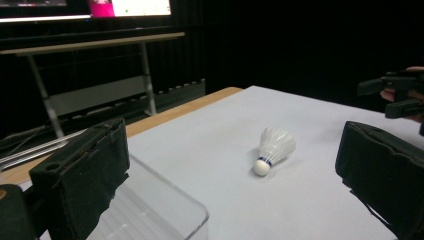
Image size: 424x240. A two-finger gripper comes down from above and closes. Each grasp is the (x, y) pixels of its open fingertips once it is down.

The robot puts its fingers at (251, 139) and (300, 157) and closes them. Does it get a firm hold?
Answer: Yes

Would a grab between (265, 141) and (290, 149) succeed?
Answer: No

